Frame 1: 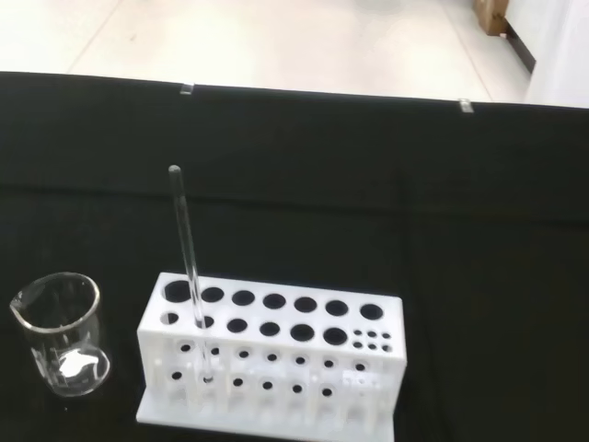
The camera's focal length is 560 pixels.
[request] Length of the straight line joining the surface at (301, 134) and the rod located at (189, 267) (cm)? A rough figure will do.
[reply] 51
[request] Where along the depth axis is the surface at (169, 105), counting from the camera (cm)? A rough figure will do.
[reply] 96
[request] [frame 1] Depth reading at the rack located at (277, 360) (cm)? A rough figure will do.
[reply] 56
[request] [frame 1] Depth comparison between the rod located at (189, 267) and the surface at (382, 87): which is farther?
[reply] surface at (382, 87)
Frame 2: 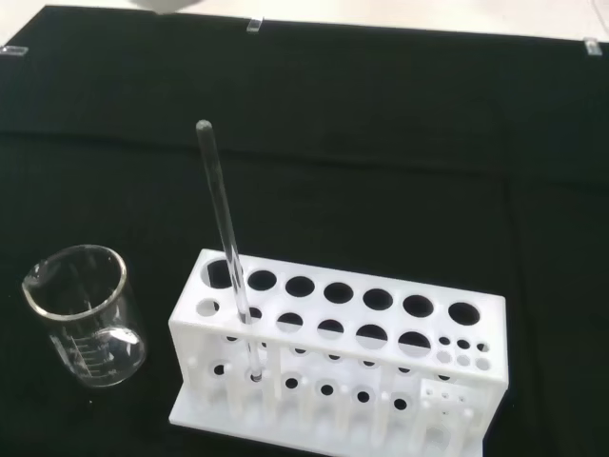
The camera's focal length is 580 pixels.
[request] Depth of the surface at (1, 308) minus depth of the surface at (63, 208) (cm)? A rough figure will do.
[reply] -9
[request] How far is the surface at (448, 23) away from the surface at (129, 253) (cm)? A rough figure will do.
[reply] 62
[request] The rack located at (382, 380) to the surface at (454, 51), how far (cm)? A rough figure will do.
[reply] 59
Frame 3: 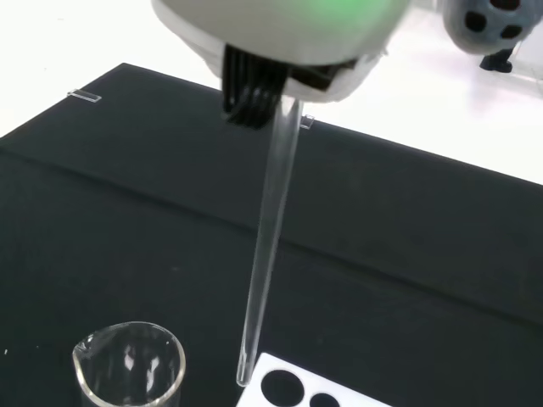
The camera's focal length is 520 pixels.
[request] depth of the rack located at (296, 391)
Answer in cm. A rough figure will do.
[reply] 36
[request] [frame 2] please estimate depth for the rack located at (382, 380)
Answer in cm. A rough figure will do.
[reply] 40
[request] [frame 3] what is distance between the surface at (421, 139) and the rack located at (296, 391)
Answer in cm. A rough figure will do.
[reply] 169
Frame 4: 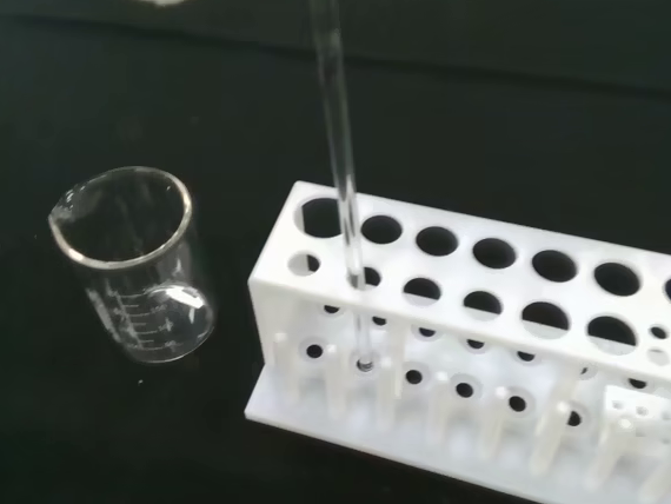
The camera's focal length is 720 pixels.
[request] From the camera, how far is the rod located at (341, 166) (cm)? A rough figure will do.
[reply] 28
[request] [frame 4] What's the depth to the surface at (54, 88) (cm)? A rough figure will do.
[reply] 59
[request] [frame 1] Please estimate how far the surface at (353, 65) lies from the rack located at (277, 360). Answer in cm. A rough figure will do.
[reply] 231
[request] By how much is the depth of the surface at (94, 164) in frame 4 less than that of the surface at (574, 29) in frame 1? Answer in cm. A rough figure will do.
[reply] 85
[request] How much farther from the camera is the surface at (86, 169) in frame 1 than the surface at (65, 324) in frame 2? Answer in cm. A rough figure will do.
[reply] 41
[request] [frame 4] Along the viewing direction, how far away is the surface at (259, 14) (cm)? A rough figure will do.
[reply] 64
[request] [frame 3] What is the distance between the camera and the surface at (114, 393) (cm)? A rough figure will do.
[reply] 38
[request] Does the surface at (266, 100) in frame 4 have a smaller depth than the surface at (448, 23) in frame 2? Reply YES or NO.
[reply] YES
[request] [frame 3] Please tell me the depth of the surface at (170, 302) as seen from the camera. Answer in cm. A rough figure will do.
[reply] 51
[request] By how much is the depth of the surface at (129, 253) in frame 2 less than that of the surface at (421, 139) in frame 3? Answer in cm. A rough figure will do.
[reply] 136
